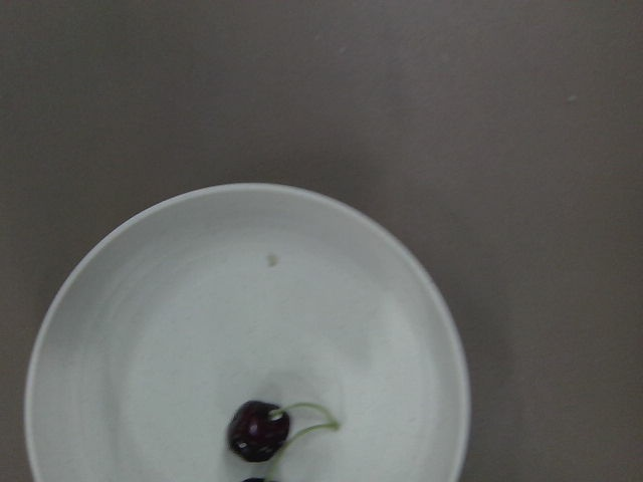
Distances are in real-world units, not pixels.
distance from the spot at (257,349) to the spot at (176,430) is roughly 63mm
Looking through the camera, the spot at (257,349) is about 253mm away.
As far as I can tell, the spot at (209,209) is 236mm from the camera.
In this image, the depth of the spot at (229,407) is roughly 254mm.
The vector from the spot at (563,198) to the spot at (436,130) has a length of 82mm.
The distance from the camera to the spot at (563,198) comes out to 263mm.
In this image, the depth of the spot at (176,430) is roughly 254mm.
The distance from the camera to the spot at (10,416) comes out to 261mm.
